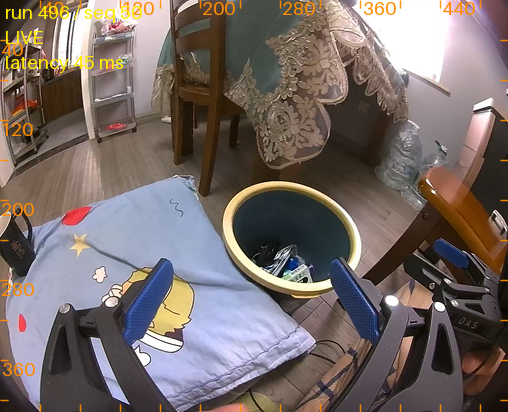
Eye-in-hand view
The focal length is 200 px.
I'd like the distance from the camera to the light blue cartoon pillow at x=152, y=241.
That's 309mm.
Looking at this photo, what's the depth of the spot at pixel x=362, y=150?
I'd say 1372mm.
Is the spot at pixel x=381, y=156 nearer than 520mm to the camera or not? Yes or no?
No.
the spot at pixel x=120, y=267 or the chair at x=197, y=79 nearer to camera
That's the spot at pixel x=120, y=267.
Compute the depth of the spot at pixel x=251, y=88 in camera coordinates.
424mm from the camera.
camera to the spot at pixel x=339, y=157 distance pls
Depth: 1290mm.
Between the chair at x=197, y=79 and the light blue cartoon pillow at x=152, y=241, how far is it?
They're about 634mm apart.
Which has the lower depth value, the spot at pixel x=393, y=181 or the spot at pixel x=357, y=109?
Closer: the spot at pixel x=393, y=181
